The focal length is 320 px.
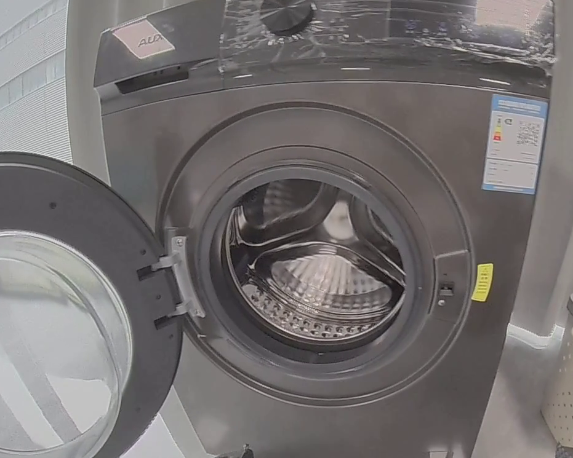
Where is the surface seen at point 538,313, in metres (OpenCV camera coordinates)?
(0.847, 0.267, 0.834)

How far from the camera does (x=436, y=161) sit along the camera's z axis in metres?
0.335

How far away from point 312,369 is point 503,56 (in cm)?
49.7

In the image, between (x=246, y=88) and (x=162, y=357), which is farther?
(x=162, y=357)

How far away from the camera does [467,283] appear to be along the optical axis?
36.1 centimetres

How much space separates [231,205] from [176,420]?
65.5 centimetres

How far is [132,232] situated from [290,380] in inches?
12.90

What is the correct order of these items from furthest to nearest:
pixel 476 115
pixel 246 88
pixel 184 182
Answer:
pixel 184 182
pixel 246 88
pixel 476 115

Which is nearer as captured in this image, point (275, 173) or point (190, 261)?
point (275, 173)

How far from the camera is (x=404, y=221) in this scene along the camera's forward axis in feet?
1.216

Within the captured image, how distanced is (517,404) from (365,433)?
50.1 centimetres

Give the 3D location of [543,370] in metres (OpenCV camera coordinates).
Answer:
(0.774, 0.425, 0.700)

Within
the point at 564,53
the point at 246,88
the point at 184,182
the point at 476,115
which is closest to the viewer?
the point at 476,115

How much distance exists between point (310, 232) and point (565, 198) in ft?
2.524

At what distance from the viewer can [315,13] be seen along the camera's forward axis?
0.332 m

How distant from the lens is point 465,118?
31.0 centimetres

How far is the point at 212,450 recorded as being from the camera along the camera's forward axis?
64.2 centimetres

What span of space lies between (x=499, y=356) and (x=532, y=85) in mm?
372

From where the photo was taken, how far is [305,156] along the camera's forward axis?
1.293ft

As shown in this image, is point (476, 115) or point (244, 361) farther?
point (244, 361)

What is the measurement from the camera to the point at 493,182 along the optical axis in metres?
0.315

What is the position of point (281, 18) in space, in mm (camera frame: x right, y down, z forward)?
(-18, -227, 332)

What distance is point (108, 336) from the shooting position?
15.59 inches
